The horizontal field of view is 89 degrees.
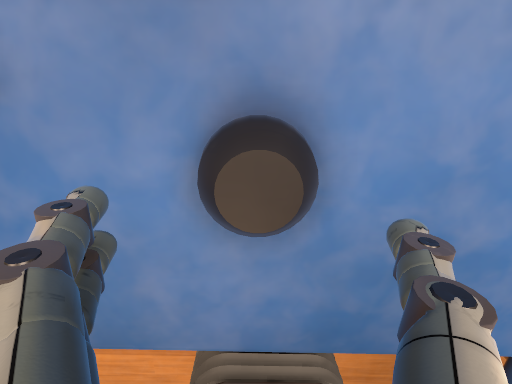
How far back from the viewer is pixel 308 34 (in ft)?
0.63

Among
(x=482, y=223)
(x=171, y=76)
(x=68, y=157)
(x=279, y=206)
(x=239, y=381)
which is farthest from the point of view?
(x=239, y=381)

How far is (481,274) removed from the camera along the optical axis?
270mm

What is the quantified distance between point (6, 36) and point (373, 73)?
271 millimetres

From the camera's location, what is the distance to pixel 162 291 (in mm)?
270

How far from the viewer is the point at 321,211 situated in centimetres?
24.2

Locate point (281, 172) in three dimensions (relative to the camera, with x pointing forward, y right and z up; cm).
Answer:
(17.0, 1.7, 1.3)

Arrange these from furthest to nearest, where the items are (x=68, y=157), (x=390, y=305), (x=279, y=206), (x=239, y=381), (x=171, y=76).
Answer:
(x=239, y=381)
(x=390, y=305)
(x=68, y=157)
(x=171, y=76)
(x=279, y=206)

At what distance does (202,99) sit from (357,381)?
1.75m

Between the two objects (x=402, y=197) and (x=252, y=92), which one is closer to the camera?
(x=252, y=92)

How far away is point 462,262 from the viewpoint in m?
0.26

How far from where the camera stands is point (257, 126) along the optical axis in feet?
0.58

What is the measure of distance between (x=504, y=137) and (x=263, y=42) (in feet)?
0.71

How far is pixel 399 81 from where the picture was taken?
0.668ft

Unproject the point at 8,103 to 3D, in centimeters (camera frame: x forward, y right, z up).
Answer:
(20.4, -19.3, 6.9)

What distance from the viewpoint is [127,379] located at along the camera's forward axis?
1.39 meters

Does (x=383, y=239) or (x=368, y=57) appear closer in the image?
(x=368, y=57)

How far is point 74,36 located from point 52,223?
174 mm

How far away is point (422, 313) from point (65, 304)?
0.292ft

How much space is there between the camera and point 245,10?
18.5cm

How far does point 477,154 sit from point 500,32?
0.301 ft

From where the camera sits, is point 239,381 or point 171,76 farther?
point 239,381

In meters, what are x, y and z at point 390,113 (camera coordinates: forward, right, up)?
(0.212, 0.109, 0.064)
